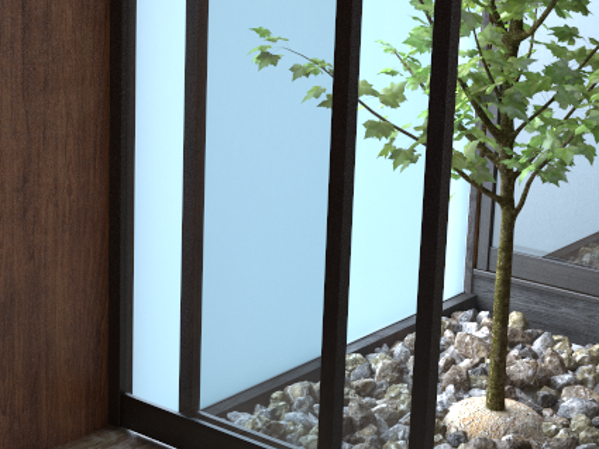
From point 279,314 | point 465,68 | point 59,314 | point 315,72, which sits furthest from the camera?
point 465,68

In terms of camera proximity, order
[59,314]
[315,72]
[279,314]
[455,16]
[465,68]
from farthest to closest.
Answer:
[465,68] > [59,314] > [279,314] > [315,72] > [455,16]

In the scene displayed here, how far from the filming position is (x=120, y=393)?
11.4 feet

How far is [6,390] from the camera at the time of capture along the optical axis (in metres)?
3.20

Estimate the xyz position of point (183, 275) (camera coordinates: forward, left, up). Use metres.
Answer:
(3.27, 0.30, -0.13)

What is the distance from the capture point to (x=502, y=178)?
384 centimetres

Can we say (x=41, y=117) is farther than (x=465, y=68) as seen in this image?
No

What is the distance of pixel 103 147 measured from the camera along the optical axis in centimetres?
331

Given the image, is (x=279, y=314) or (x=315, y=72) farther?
(x=279, y=314)

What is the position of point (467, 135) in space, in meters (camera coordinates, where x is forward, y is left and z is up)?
(3.92, -0.52, 0.28)

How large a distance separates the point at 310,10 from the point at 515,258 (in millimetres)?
2405

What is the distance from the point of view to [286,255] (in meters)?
3.05

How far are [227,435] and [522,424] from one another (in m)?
1.10

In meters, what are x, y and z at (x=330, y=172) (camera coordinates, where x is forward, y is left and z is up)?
(2.90, -0.07, 0.12)

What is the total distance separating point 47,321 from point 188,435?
484mm

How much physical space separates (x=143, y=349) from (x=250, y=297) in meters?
0.44

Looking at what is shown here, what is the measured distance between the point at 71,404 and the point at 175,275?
0.47m

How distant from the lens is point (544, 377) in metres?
4.35

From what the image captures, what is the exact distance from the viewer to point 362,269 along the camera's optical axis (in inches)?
117

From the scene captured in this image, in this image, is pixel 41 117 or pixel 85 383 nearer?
pixel 41 117

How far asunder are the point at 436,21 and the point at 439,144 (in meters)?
0.27

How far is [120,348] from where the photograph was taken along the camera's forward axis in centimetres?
345

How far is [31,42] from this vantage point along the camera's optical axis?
3.04 m
